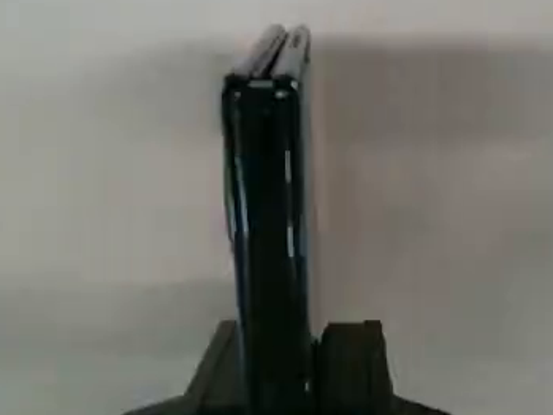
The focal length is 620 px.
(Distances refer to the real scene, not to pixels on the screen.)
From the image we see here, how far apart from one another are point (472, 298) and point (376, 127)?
0.072m

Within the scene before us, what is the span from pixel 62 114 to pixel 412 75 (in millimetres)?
114

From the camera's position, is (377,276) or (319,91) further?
(377,276)

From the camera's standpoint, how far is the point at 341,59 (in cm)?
18.8

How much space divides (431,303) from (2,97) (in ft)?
0.527

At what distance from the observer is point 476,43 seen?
181 mm

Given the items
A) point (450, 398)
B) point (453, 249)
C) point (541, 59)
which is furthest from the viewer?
point (450, 398)

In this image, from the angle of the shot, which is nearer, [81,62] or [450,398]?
[81,62]

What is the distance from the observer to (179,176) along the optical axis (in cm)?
21.0

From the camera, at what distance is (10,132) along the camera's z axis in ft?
0.690

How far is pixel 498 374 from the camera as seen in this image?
8.89 inches

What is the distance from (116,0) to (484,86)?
0.117 m

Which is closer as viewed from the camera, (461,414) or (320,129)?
(320,129)

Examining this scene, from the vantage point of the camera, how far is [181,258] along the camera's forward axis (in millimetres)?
221

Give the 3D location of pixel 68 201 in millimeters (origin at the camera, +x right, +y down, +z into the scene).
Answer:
(-70, -2, 218)

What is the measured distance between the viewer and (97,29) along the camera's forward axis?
0.194 m

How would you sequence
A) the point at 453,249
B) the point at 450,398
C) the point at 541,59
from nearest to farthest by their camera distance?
the point at 541,59 → the point at 453,249 → the point at 450,398

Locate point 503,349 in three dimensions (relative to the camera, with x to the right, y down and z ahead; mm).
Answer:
(83, 52, 221)

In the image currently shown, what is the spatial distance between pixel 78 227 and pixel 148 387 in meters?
0.069

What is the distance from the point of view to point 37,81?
203 millimetres

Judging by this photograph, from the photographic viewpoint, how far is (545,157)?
0.192 m

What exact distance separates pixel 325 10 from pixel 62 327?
0.150 meters

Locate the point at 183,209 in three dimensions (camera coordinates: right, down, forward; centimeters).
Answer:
(-3.1, 0.0, 21.4)
